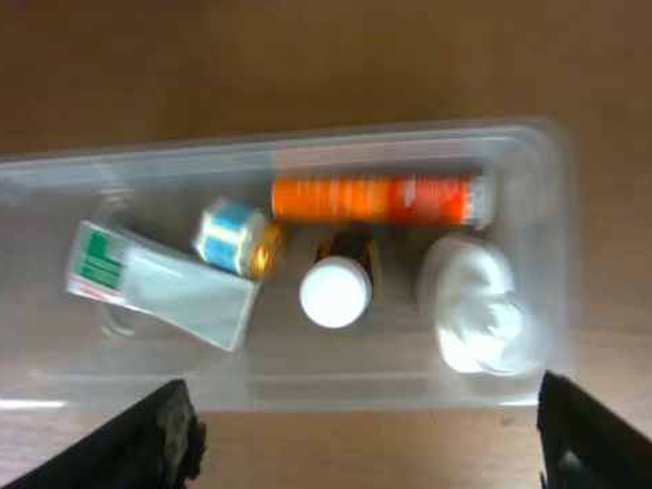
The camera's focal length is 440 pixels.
Q1. Along the gripper's pointing direction, how far is the fingertip plane from the white bottle at x=467, y=304? Use mm. No need to be exact. Return JSON.
A1. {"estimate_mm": 99}

Q2. Along the viewing direction, how far away is the container at x=42, y=357? Use mm. No need to be exact. Return JSON.
A2. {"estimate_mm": 336}

Q3. Estimate the left/right move needed to align the gripper with the container at x=42, y=357. Use mm. No need to be exact. Return JSON. Count right as positive.
A3. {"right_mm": -236}

Q4. For alignment with the white bottle at x=467, y=304, is a rightward move of the end effector required? Return JSON.
A4. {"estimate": true}

